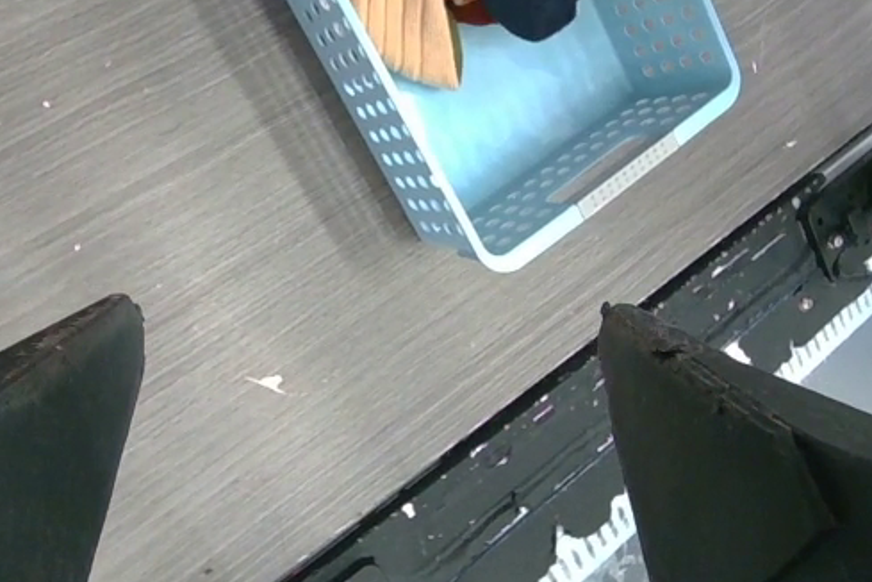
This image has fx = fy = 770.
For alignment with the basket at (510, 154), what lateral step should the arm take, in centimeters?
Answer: 8.4 centimeters to the right.
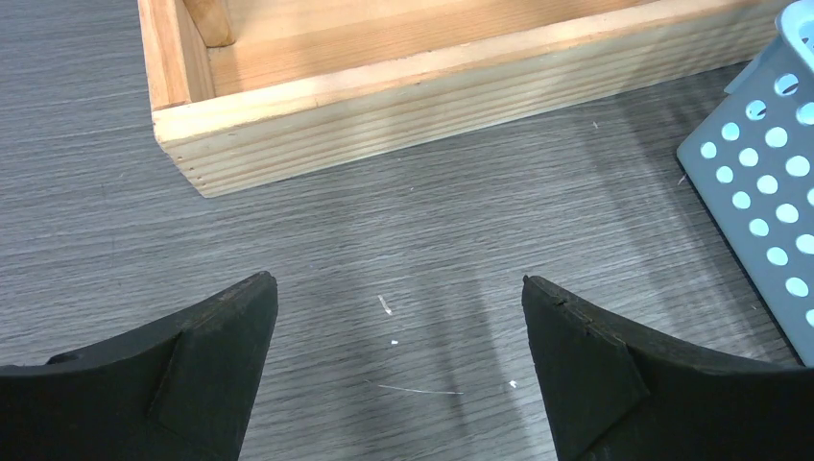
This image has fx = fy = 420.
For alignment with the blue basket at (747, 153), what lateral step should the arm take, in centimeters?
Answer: 15.8 centimeters to the right.
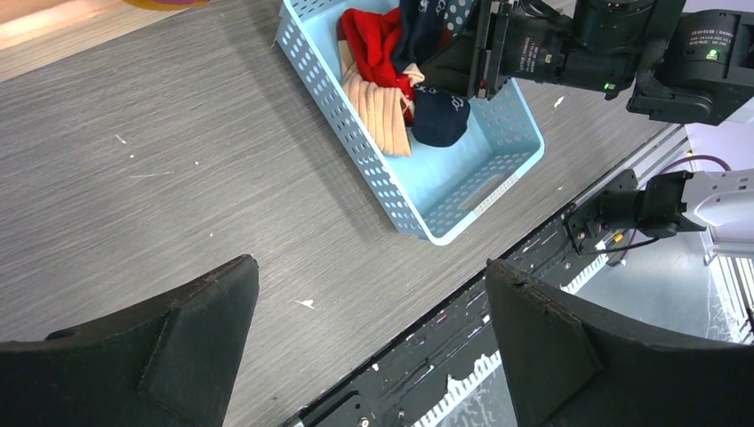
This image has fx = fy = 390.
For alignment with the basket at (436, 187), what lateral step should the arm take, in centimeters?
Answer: 8.0 centimeters to the right.
